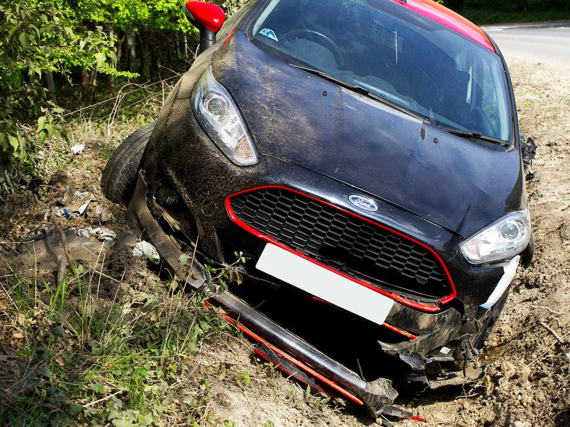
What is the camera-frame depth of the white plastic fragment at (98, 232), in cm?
342.2
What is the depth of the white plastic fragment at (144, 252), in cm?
311.3
